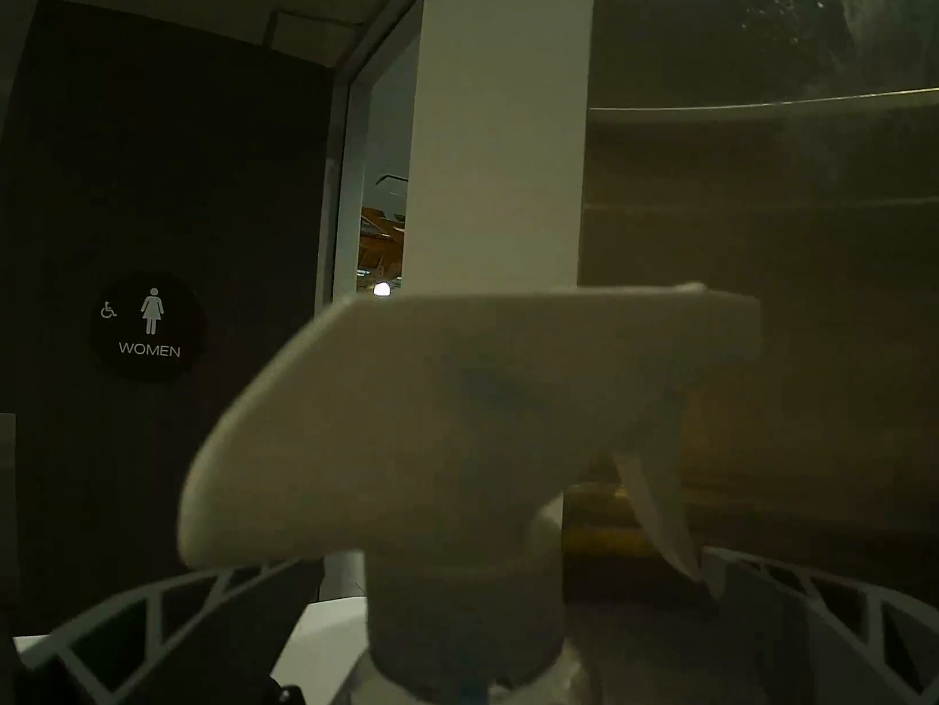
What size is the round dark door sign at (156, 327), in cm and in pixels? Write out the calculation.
True size ≈ 29.9 cm
Endpoints: (90, 327), (206, 327)
Size in pixels = 206 − 90 = 116 px
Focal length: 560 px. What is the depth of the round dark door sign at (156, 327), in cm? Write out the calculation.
Depth = focal length × true size / size in pixels = 560 × 29.9 / 116 = 144.3 cm
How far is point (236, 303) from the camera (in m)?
1.578
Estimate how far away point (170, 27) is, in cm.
139.9
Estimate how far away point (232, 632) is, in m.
0.080
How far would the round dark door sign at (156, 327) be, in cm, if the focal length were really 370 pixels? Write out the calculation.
Depth = focal length × true size / size in pixels = 370 × 29.9 / 116 = 95.4 cm
